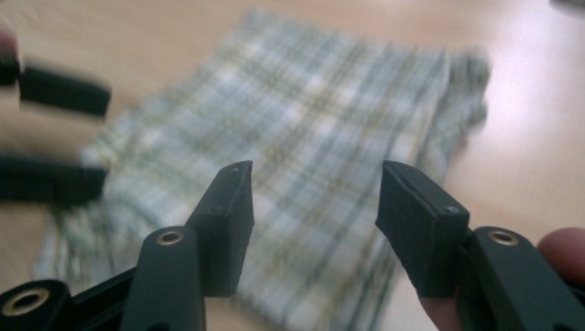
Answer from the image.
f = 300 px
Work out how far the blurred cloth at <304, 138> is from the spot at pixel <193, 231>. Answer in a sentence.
My estimate is 11.6 centimetres.
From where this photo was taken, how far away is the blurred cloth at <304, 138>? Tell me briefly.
Around 17.6 centimetres.
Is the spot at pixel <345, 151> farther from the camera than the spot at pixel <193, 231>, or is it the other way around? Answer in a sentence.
The spot at pixel <345, 151> sits farther back.
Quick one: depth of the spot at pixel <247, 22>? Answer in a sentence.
It's 27.9 centimetres away.
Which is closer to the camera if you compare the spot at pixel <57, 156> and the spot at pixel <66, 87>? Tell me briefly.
The spot at pixel <66, 87>, it seems.
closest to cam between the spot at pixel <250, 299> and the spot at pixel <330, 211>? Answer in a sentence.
The closer one is the spot at pixel <250, 299>.
